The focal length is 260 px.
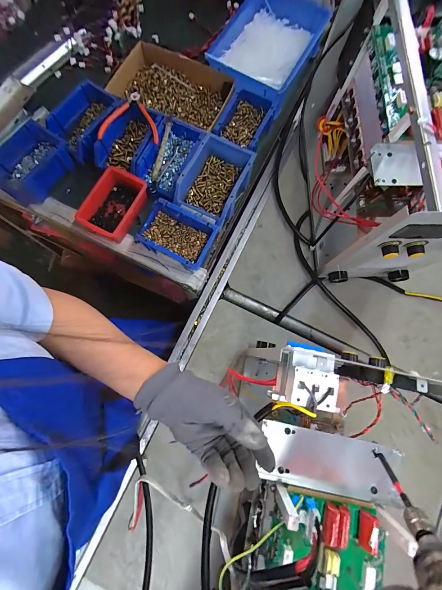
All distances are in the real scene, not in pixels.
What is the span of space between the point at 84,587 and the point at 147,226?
0.717 metres

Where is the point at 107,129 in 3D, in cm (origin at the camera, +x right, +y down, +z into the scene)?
(-24.2, -35.2, 56.0)

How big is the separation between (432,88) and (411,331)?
1.505 ft

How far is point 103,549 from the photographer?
500 millimetres

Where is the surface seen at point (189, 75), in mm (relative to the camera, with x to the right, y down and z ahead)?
(-76, -534, 640)

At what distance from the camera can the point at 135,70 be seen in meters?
0.624

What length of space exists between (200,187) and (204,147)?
0.080 meters

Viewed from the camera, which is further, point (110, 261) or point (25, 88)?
point (110, 261)

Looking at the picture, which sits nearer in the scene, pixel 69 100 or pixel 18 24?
pixel 69 100

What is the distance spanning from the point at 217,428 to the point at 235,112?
25.74 inches

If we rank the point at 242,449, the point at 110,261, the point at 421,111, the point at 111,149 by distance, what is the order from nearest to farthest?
the point at 242,449 → the point at 421,111 → the point at 111,149 → the point at 110,261

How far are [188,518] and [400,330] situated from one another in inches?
23.91

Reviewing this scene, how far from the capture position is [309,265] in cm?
62.0

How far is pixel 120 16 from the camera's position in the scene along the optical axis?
26.69 inches

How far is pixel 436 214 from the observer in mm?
320

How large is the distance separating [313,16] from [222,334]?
2.829 ft

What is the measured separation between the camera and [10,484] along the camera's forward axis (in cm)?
18.4

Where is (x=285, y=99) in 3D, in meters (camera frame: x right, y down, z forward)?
(0.158, -0.483, 0.650)

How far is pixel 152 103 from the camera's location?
633 mm

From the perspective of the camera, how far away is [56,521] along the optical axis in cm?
22.5

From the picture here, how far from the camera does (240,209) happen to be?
64.2 centimetres

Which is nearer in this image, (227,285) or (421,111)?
(421,111)

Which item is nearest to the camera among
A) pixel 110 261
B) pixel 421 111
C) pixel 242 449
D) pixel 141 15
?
pixel 242 449
